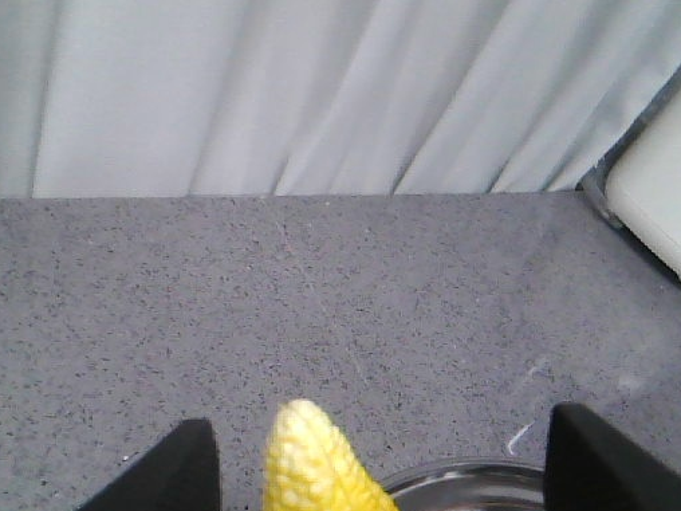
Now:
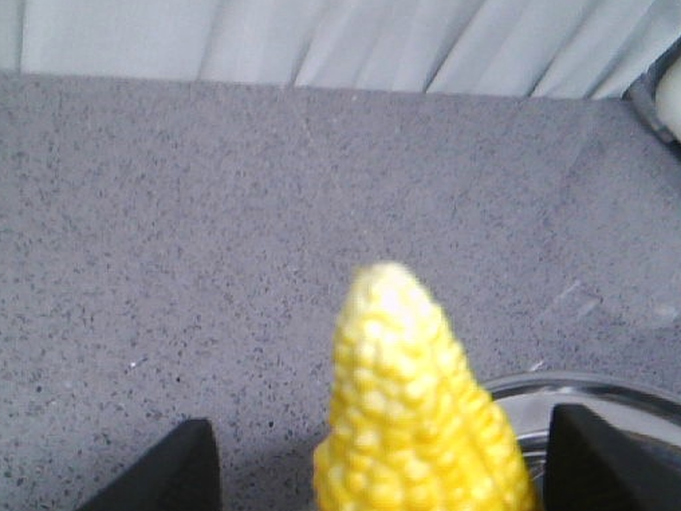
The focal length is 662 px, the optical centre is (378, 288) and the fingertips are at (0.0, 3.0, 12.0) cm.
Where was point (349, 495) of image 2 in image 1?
out of view
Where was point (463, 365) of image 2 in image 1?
[355, 468]
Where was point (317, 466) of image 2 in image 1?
out of view
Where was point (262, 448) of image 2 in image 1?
out of view
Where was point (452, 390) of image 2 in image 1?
[344, 487]
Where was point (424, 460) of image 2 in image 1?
out of view
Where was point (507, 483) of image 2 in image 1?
out of view
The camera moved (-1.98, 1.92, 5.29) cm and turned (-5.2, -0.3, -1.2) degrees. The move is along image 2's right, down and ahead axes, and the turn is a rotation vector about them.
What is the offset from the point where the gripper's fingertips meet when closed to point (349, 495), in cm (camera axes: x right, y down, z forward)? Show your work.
In image 1: out of view, so can't triangulate
Depth by eye: about 10.1 cm
Right of the camera = (x - centre x) * depth / focal length = (349 - 378) * 10.1 / 662 = -0.4 cm
Down from the camera = (y - centre y) * depth / focal length = (495 - 288) * 10.1 / 662 = 3.2 cm
Offset = (right, down, depth) - fingertips = (-0.4, 3.2, 10.1) - (0.0, 3.0, 12.0) = (-0.4, 0.2, -1.9) cm
Is that point where the fingertips would close? yes
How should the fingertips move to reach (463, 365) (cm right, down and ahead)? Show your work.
In image 1: (355, 468)
Lens distortion: small
Corrected for the turn = (355, 468) rotated by (5.2, 0.3, 1.2) degrees = (356, 404)
Shift in x = 356 - 463 = -107 px
Pixels from centre = 356 - 378 = -22 px
Depth = (focal length * move right - pixels from centre * move ahead) / shift = (662 * (-1.98) - (-22) * 5.29) / (-107) = (-1310.76 - (-116.38)) / (-107) = -1194.38 / (-107) = 11.2 cm
Right of the camera = (x - centre x) * depth / focal length = (463 - 378) * 11.2 / 662 = 1.4 cm
Down from the camera = (y - centre y) * depth / focal length = (365 - 288) * 11.2 / 662 = 1.3 cm
Offset = (right, down, depth) - fingertips = (1.4, 1.3, 11.2) - (0.0, 3.0, 12.0) = (1.4, -1.7, -0.8) cm
Is that point where the fingertips would close? no
